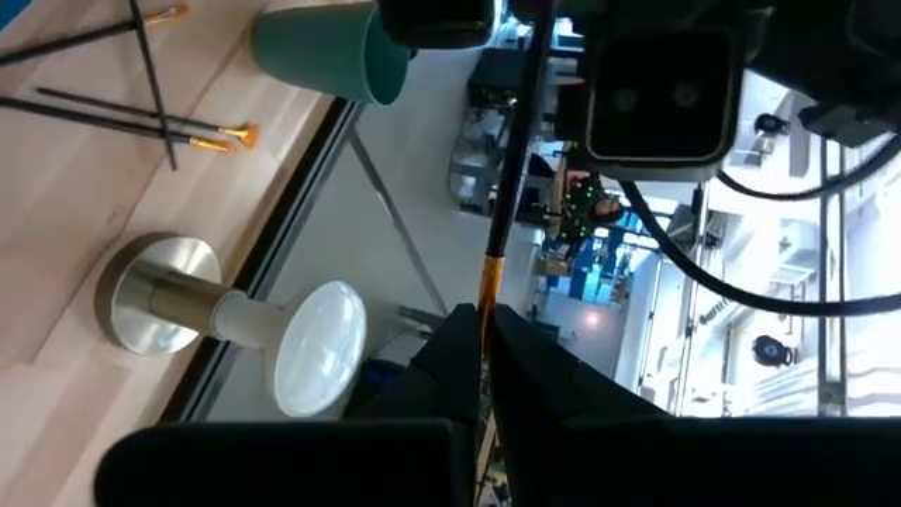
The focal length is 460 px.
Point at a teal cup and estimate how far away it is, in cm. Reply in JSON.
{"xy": [325, 49], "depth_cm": 37.0}
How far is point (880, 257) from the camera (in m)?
2.796
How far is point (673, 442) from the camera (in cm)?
3.5
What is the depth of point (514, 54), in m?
3.531
